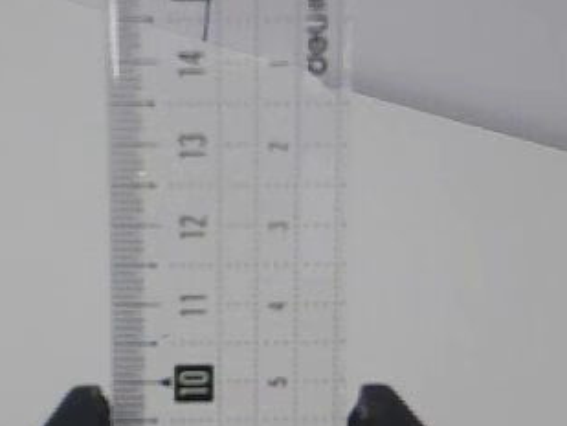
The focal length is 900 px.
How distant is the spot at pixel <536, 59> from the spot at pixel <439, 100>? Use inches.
3.7
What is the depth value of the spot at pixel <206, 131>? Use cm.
12.2
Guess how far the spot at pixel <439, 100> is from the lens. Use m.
0.831
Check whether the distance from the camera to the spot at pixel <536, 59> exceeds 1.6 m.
no
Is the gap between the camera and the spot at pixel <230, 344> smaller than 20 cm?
yes
